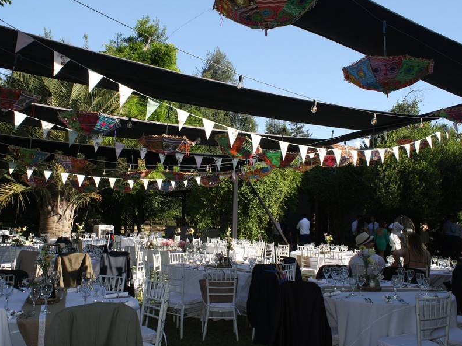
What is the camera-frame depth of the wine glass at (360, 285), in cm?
498.4
